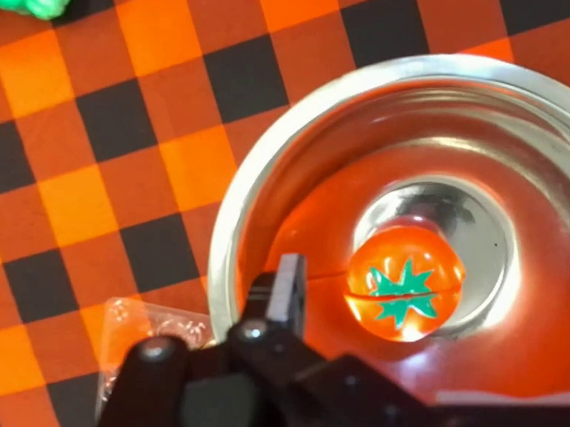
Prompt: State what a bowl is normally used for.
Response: Holding or mixing food

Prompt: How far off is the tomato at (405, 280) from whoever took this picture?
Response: about 26.4 cm

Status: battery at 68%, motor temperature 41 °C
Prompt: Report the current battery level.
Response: 68%

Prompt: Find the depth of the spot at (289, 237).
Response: about 27.6 cm

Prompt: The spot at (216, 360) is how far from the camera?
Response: about 11.6 cm

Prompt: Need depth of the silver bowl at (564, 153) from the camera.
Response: about 22.3 cm

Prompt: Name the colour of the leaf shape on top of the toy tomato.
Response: Green

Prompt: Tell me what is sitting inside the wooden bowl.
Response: The bowl is shiny metal rather than wooden, and a toy tomato is inside it.

